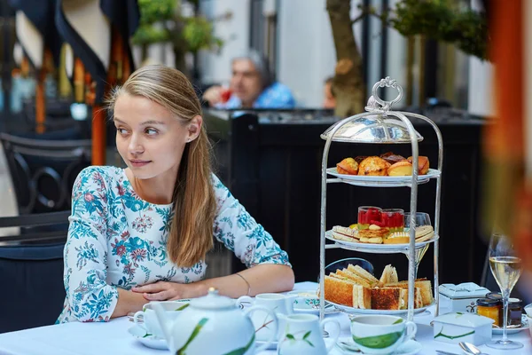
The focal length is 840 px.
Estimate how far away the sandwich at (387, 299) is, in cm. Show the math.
Endpoints: (371, 298), (399, 298)
Actual size ≈ 6.6 cm
Size in pixels = 399 - 371 = 28 px
Depth = focal length · actual size / size in pixels = 840 · 6.6 / 28 = 198.0 cm
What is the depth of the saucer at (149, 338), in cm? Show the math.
Endpoints: (128, 328), (168, 349)
Actual size ≈ 9.8 cm
Size in pixels = √((168 - 128)² + (349 - 328)²) = 45 px
Depth = focal length · actual size / size in pixels = 840 · 9.8 / 45 = 182.9 cm
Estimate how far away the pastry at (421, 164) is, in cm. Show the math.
Endpoints: (407, 160), (429, 160)
Actual size ≈ 5.4 cm
Size in pixels = 429 - 407 = 22 px
Depth = focal length · actual size / size in pixels = 840 · 5.4 / 22 = 206.2 cm
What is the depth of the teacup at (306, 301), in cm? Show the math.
Endpoints: (291, 301), (319, 300)
Actual size ≈ 7.5 cm
Size in pixels = √((319 - 291)² + (301 - 300)²) = 28 px
Depth = focal length · actual size / size in pixels = 840 · 7.5 / 28 = 225.0 cm
